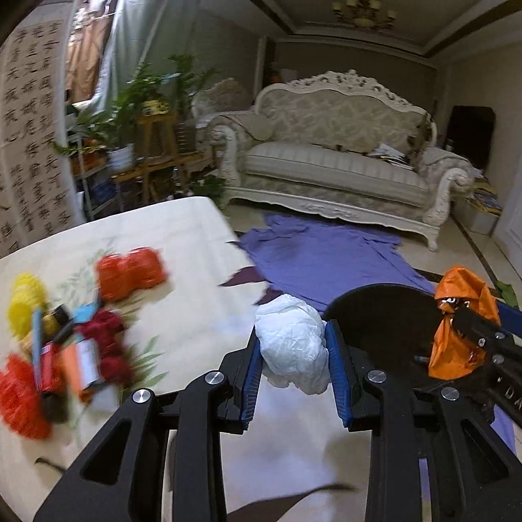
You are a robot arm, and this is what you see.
Looking at this photo, what's the depth of the orange-red bag at [455, 355]?
=> 14.6 cm
Width of the white tissue wad at [290, 329] please.
=> 2.9 cm
distance from camera to the white tissue wad at [290, 329]?
=> 10.7 cm
